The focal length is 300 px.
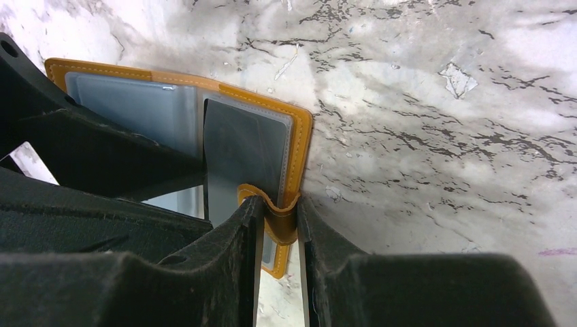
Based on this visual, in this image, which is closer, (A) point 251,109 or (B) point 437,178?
(B) point 437,178

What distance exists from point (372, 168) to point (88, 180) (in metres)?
0.148

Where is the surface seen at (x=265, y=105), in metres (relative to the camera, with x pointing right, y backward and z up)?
(-0.012, -0.143, 0.029)

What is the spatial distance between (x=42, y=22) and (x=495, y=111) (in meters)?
0.351

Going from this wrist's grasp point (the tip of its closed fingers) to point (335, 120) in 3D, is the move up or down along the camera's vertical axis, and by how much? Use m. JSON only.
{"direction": "up", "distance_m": 0.038}

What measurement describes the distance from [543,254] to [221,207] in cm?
15.0

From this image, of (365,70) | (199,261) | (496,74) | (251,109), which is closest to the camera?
(199,261)

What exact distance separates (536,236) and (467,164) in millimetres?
32

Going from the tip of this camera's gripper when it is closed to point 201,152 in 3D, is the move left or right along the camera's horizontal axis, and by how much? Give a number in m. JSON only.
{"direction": "left", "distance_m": 0.047}

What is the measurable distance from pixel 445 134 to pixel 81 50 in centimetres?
27.4

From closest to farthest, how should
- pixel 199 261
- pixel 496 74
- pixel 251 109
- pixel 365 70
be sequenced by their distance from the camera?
pixel 199 261 → pixel 496 74 → pixel 365 70 → pixel 251 109

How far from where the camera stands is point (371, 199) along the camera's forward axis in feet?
0.425

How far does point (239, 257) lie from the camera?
0.083 meters

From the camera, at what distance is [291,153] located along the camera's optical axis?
0.142 m

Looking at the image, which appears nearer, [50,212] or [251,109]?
[50,212]

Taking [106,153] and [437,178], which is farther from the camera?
[106,153]

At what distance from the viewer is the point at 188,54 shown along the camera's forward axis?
6.59 inches

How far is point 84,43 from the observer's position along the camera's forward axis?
231mm

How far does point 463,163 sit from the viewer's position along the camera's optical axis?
0.104 meters

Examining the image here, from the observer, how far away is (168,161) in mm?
166

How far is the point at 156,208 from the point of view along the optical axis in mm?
117

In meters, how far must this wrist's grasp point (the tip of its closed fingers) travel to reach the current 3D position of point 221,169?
0.043

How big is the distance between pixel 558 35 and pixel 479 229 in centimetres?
6.5

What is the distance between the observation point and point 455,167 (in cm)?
10.6

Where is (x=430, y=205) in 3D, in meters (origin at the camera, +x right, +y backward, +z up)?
(0.055, -0.115, -0.016)

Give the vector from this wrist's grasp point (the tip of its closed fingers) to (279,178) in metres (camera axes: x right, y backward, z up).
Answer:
(0.000, 0.000, 0.012)

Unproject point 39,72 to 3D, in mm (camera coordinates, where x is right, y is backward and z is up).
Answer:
(-126, -146, 46)
